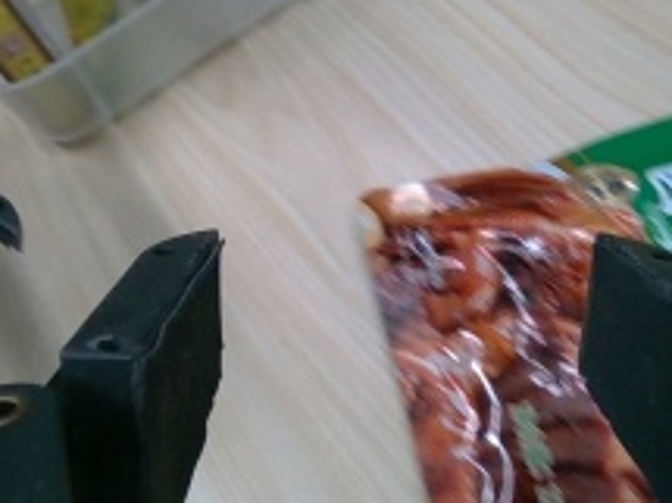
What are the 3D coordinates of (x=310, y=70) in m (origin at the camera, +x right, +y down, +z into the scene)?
(-0.012, -0.088, 0.327)

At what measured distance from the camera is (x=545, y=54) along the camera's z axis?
0.305 metres

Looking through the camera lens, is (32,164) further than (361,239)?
Yes

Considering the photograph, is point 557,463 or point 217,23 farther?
point 217,23

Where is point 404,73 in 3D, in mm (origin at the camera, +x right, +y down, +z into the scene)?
(32, -83, 315)

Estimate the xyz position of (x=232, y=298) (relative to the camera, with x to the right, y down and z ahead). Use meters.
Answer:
(-0.041, 0.019, 0.272)

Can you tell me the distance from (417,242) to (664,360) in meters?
0.178

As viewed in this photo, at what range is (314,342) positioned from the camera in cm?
25.6

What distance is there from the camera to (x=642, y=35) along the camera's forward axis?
0.300 meters

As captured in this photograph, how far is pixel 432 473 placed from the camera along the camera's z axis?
0.219m

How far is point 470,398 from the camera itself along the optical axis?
22.5cm

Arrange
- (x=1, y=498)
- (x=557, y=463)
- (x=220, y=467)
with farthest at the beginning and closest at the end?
(x=220, y=467) > (x=557, y=463) > (x=1, y=498)

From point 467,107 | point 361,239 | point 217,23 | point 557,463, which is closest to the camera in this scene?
point 557,463

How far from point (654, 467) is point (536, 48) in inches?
10.20

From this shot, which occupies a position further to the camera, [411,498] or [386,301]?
[386,301]

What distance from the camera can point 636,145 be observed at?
0.868ft

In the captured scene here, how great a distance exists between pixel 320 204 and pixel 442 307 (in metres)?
0.074

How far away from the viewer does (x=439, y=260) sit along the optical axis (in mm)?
252

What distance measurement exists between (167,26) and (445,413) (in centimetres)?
20.9

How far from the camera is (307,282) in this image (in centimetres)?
26.9

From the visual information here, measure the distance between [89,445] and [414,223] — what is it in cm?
20.5

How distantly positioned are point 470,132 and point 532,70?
1.73 inches

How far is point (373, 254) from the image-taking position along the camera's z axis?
262 millimetres
